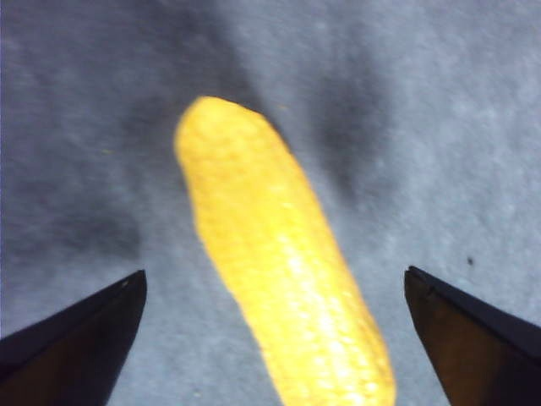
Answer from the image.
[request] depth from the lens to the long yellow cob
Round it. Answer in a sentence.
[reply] It's roughly 12 cm from the lens.
